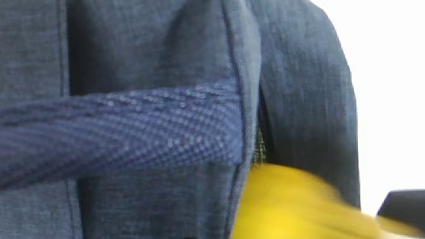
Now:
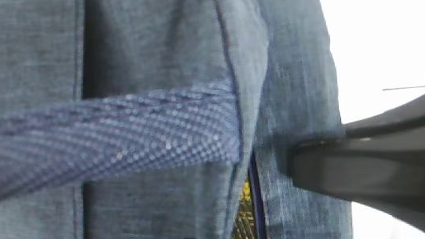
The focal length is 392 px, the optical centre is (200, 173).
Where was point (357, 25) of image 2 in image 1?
out of view
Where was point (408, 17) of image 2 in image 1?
out of view
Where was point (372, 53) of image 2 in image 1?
out of view
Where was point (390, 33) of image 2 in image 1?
out of view
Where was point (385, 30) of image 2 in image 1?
out of view
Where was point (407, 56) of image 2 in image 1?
out of view
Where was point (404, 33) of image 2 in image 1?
out of view
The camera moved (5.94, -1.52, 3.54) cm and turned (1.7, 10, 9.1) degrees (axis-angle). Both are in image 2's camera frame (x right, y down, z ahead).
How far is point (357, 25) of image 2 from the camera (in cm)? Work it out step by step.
In image 1: out of view, so can't triangulate
Depth ≈ 57.6 cm
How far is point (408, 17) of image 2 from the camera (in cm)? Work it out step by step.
In image 1: out of view, so can't triangulate
Depth ≈ 66.7 cm
